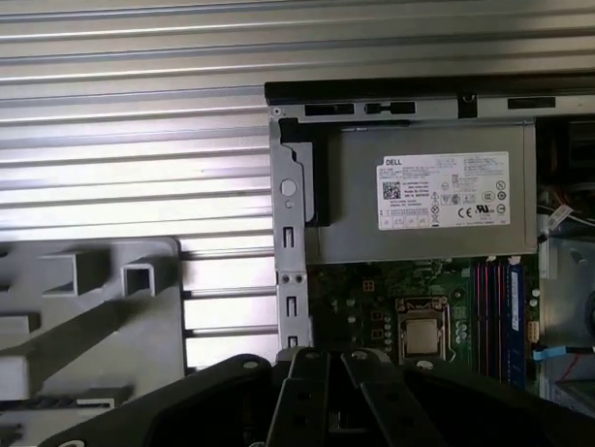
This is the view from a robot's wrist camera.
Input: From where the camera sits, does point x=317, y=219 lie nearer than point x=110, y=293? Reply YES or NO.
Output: YES
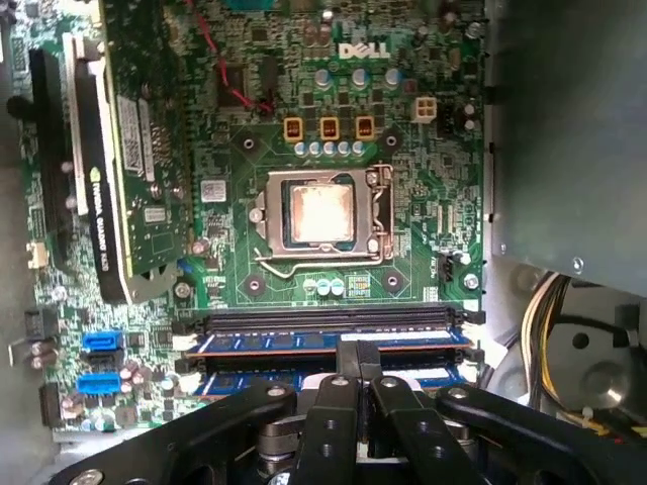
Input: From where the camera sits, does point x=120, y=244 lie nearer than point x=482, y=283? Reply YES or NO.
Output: YES
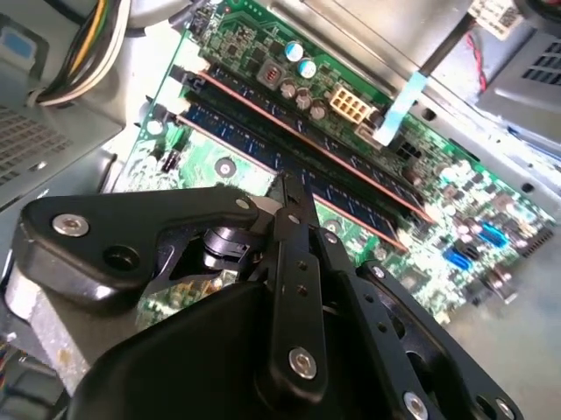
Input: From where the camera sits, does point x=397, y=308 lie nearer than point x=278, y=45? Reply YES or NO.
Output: YES
